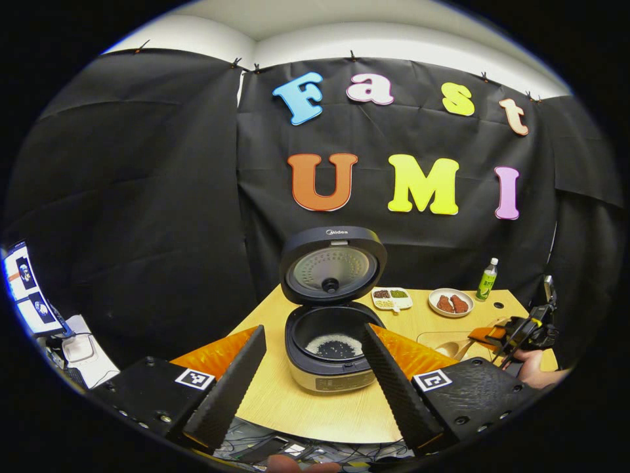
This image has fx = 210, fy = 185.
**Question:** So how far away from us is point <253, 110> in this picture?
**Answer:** The depth is 33.9 inches.

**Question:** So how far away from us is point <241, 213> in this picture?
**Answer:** The depth is 39.3 inches.

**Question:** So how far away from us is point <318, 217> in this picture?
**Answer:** The depth is 37.0 inches.

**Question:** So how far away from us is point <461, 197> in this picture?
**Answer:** The depth is 29.4 inches.

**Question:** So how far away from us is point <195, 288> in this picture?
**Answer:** The depth is 31.1 inches.

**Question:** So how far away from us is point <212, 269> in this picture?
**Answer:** The depth is 34.1 inches.

